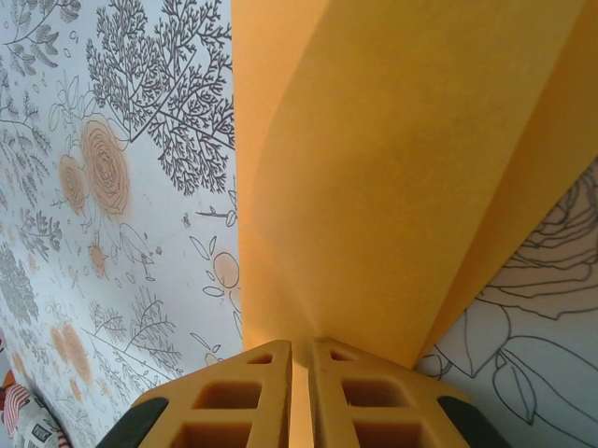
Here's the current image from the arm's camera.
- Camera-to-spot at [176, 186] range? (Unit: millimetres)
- 117 mm
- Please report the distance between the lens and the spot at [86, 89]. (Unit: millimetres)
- 141 mm
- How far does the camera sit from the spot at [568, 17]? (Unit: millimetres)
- 46 mm
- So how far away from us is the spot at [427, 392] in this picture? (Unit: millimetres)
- 65 mm
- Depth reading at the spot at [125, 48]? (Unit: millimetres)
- 116 mm
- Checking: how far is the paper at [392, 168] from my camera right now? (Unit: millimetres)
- 66 mm
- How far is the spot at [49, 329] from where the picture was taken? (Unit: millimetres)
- 294 mm
